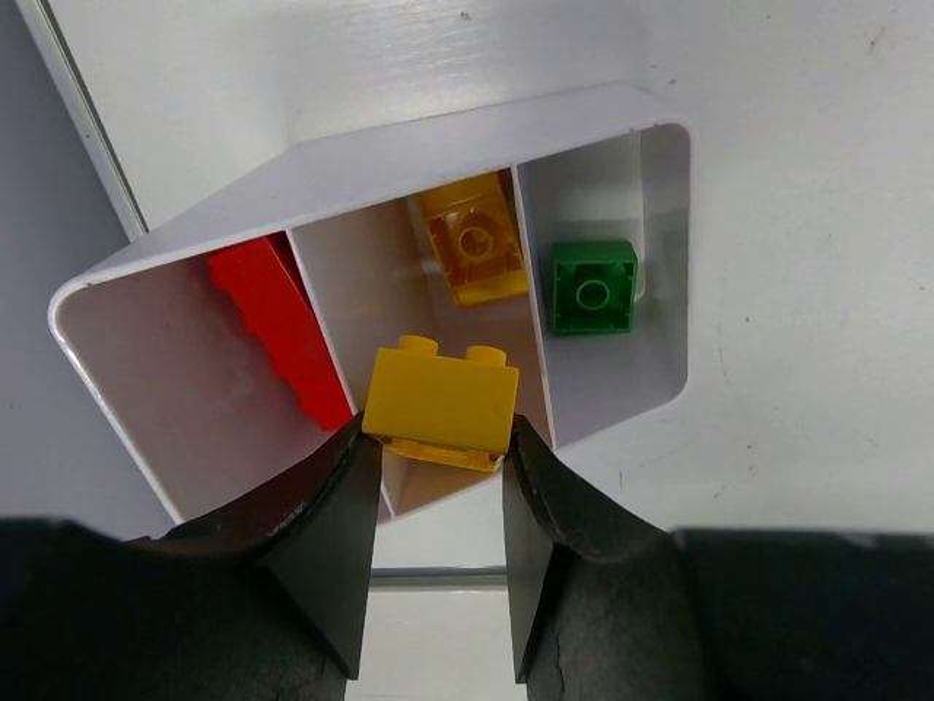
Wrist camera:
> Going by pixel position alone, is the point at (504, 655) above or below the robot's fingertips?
Below.
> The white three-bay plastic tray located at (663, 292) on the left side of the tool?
No.
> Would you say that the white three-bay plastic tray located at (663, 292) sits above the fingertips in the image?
Yes.
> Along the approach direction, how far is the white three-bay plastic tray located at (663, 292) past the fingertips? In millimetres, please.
~70 millimetres.
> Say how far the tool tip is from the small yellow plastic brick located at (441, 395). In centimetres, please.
~2.2 centimetres.
